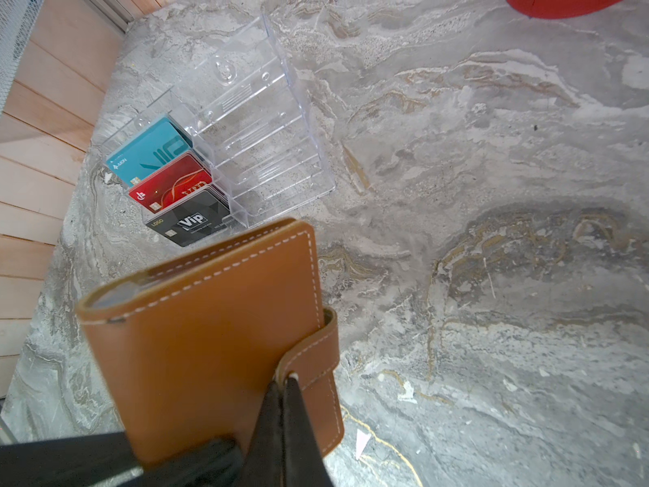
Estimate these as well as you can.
Between the strap at [314, 355] and pixel [471, 272], the greater distance from the camera belongs to pixel [471, 272].
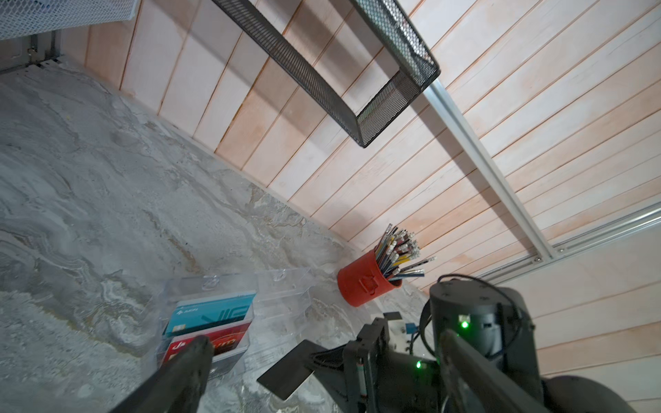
Between pixel [562, 310] and the plain black credit card at [286, 370], the greater distance from the camera belongs to pixel [562, 310].
